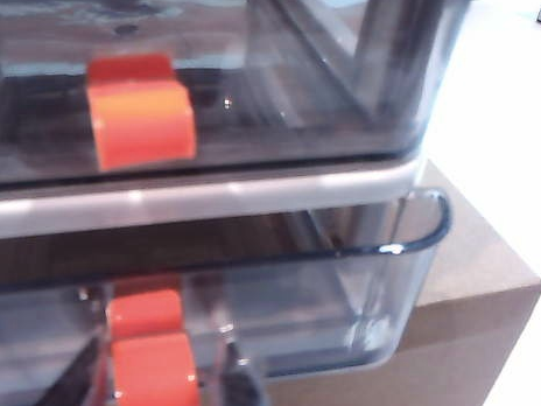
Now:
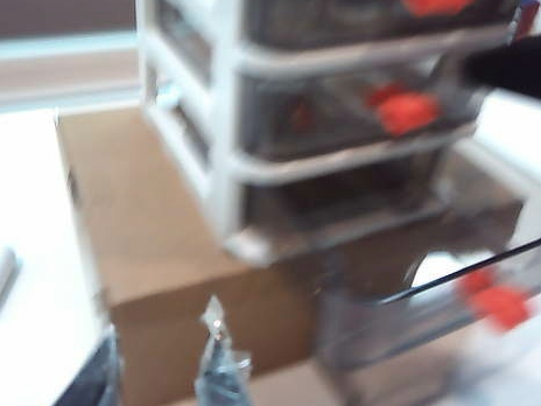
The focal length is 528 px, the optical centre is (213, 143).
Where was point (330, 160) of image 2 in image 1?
[62, 203]
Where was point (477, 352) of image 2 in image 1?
out of view
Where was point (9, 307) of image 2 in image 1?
out of view
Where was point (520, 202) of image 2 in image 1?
[525, 295]
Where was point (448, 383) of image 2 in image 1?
out of view
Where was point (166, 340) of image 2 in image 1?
out of view
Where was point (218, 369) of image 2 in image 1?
on the gripper
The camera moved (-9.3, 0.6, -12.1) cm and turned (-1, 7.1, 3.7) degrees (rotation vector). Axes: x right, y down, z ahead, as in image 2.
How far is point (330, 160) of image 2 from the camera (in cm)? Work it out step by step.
In image 1: (62, 203)
Lens distortion: small
Corrected for the turn = (62, 203) rotated by (1, -7.1, -3.7) degrees = (-7, 208)
Parallax in x = -7 − 330 = -337 px
Pixels from centre = -7 − 213 = -220 px
Depth = (focal length × move right − pixels from centre × move ahead) / parallax = (528 × (-9.3) − (-220) × (-12.1)) / (-337) = (-4910.4 − 2662) / (-337) = -7572.4 / (-337) = 22.5 cm
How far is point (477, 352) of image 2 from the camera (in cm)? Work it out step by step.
In image 1: out of view, so can't triangulate
Depth ≈ 31.4 cm
